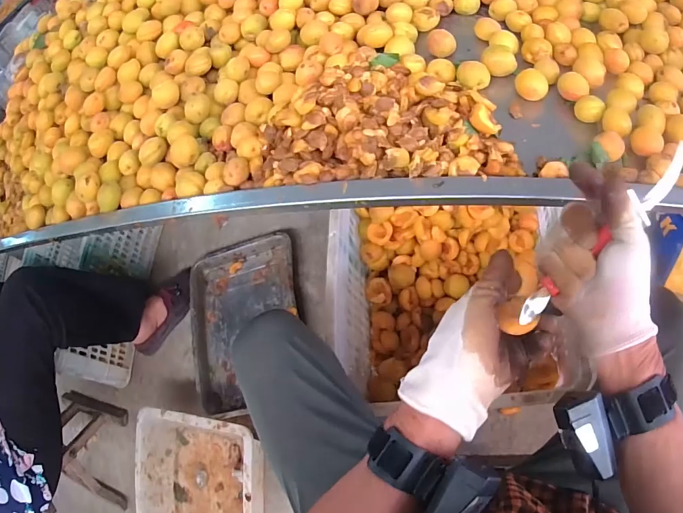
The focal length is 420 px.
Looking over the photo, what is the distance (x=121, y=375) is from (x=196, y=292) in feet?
1.077

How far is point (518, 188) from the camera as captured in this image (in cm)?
38.3

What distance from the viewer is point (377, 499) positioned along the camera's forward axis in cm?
25.5

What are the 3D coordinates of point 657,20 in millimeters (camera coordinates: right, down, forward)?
(459, -411, 445)

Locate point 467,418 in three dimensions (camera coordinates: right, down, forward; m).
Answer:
(0.085, 0.114, 0.266)

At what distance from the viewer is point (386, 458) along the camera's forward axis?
0.863 ft

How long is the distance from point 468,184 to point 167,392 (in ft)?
2.919

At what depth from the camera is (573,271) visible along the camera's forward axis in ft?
0.860

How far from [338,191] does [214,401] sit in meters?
0.662

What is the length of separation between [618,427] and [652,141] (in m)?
0.377

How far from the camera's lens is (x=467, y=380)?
0.269 m

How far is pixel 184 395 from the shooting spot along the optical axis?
36.49 inches

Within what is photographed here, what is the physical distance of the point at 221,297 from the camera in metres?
1.011

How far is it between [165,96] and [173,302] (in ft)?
1.756

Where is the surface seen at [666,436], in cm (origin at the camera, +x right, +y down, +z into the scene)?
(21.9, 12.6, 20.2)

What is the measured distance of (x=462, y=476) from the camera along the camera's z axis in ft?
0.773

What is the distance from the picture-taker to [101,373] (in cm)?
91.5
